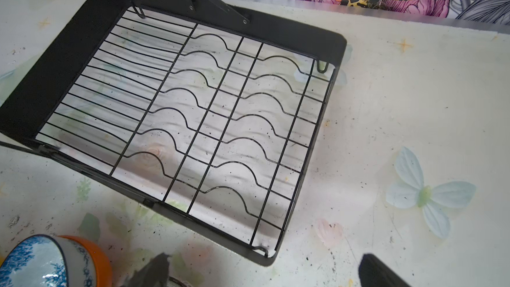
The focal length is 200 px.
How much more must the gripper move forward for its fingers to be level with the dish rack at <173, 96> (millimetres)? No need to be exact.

about 260 millimetres

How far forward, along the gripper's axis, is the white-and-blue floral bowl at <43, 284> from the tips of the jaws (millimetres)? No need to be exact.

about 83 millimetres

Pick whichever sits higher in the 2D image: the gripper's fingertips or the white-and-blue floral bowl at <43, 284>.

the gripper's fingertips

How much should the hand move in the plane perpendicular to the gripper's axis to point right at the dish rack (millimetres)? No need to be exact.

left: 142 millimetres, then up: 23 millimetres

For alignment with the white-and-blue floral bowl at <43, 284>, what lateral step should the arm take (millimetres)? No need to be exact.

left: 262 millimetres

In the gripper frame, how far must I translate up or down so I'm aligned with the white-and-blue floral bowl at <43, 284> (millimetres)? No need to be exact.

down: 147 millimetres

